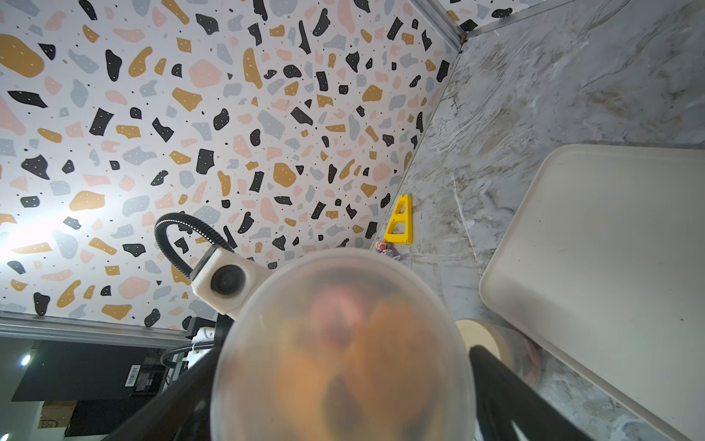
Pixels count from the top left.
Along the viewing direction, how far away is the spot at pixel (80, 52)? I need it in mm. Number only.
467
Checking: how far is the spot at pixel (618, 25) from my camera right now? I need it in mm. Number only.
384
depth from camera for the spot at pixel (524, 326)
I need it in mm. Number only.
363
distance the spot at pixel (459, 193) and the spot at pixel (80, 52)
I need it in mm. Number only.
792
